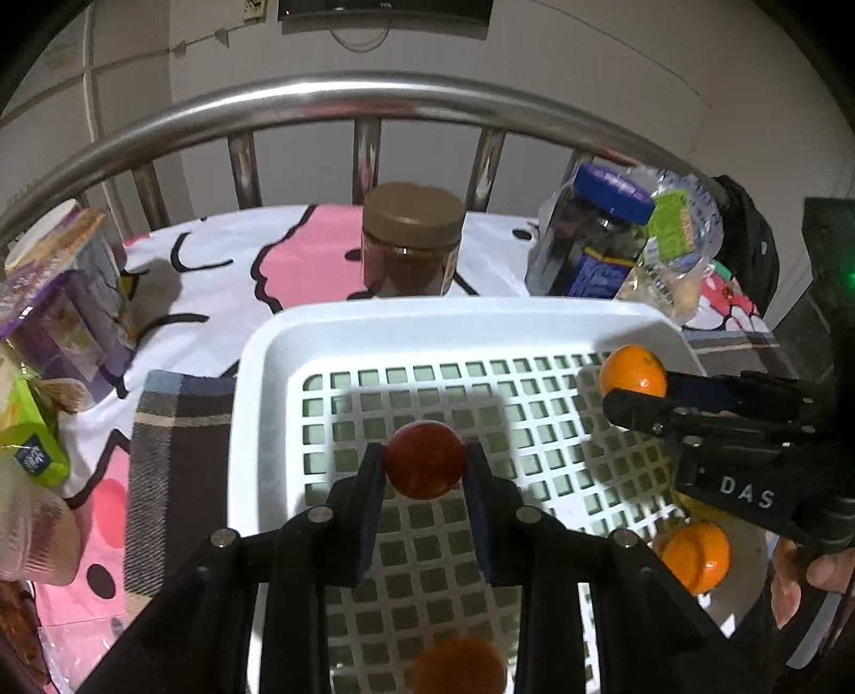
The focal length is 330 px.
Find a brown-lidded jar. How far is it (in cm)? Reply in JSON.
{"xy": [411, 225], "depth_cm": 18.8}
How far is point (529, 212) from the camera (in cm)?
39.7
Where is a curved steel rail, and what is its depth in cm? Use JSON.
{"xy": [360, 97], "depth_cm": 23.9}
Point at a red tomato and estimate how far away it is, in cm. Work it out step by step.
Pixel: (426, 456)
Endpoints: (391, 482), (458, 437)
Size in pixels = √((458 - 391)² + (482 - 437)²) = 81 px
True size ≈ 2.8 cm
Distance from the camera = focal length × true size / size in pixels = 330 × 2.8 / 81 = 11.4 cm
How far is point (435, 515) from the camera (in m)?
0.142
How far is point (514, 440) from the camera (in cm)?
16.9
